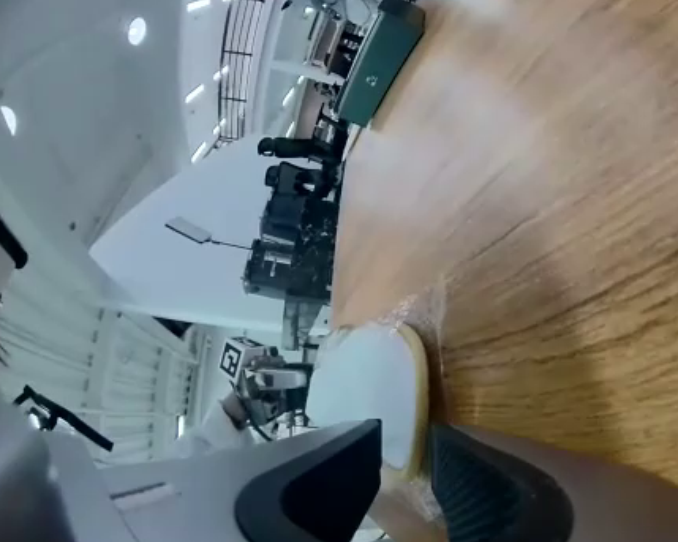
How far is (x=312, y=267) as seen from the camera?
0.945 m

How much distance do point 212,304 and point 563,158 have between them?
2.376m

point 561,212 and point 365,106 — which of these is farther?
point 365,106

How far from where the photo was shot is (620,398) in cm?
2.9

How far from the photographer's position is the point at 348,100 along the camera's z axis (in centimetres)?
45.2

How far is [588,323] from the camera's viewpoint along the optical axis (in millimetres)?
45

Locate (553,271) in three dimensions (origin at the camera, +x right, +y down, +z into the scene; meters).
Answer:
(0.073, -0.002, 0.061)

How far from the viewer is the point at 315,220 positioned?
1038 mm

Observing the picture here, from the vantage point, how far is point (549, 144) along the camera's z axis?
0.067 m

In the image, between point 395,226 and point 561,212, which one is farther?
point 395,226

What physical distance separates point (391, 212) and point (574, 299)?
20.4 centimetres

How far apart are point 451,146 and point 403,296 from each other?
0.118 meters

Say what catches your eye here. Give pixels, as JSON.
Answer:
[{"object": "slipper", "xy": [369, 381]}]

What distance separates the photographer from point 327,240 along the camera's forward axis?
1009 millimetres

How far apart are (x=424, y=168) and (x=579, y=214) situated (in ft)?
0.474

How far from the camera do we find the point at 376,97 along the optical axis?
1.385ft

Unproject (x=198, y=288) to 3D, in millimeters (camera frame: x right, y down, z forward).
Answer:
(-1263, 126, 2096)
